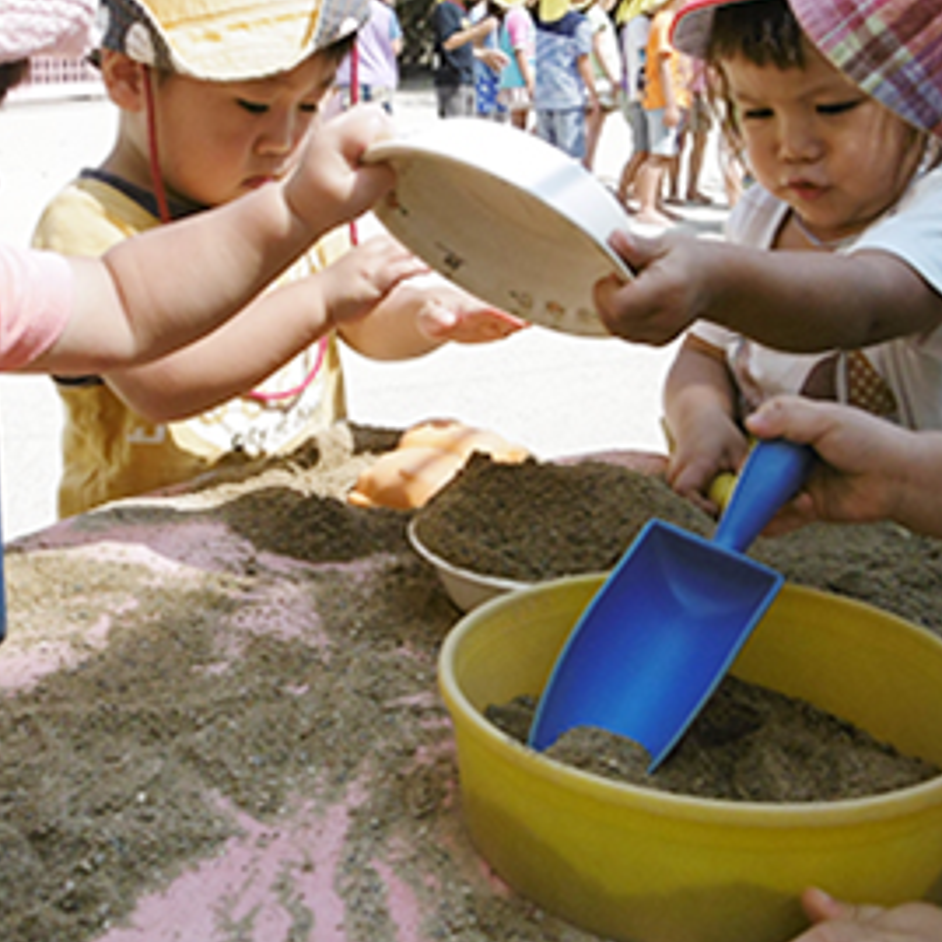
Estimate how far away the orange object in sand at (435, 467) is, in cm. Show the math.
Endpoints: (348, 502), (498, 433)
Physical span ≈ 17.6 cm
Span in the image = √((498 − 348)² + (502 − 433)²) = 165 px
Focal length ≈ 1280 px
Distance = focal length × physical span / span in the image = 1280 × 17.6 / 165 = 136.5 cm
